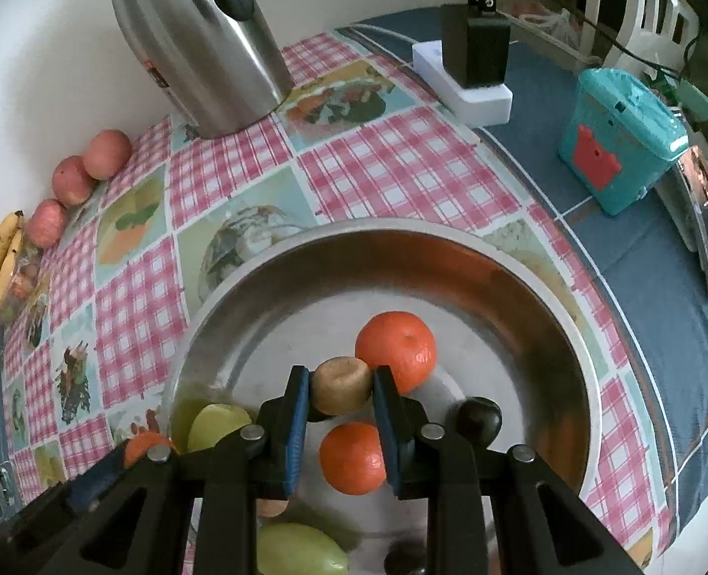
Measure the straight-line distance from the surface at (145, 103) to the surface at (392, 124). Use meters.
Around 0.356 meters.
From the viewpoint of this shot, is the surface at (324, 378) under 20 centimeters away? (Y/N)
Y.
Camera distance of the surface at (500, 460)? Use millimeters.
It's about 70 millimeters away.
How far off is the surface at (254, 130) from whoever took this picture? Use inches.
10.2 inches or so.
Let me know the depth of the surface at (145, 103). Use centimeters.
29.7 centimeters or so.
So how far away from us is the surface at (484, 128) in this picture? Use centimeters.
Around 20.7 centimeters.
